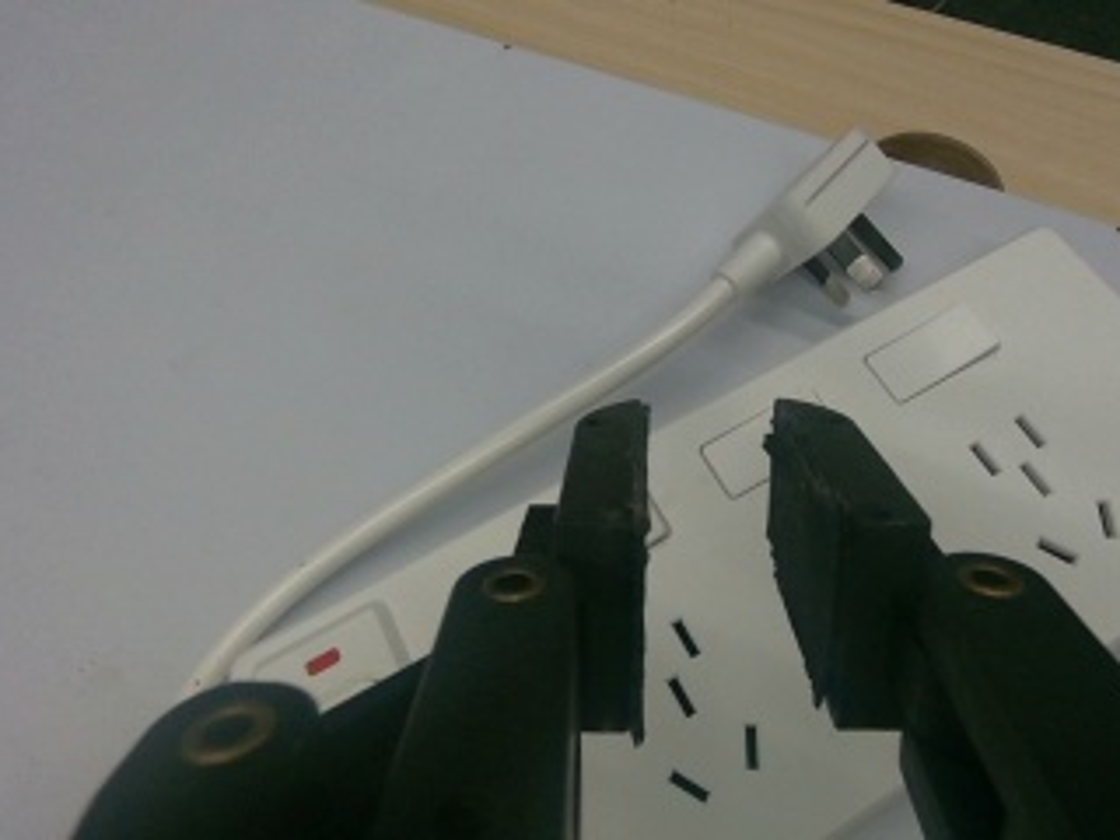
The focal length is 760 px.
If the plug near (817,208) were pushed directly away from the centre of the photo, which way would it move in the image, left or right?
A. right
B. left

A

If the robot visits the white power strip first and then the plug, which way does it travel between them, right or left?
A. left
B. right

A

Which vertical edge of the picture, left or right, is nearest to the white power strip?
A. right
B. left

A

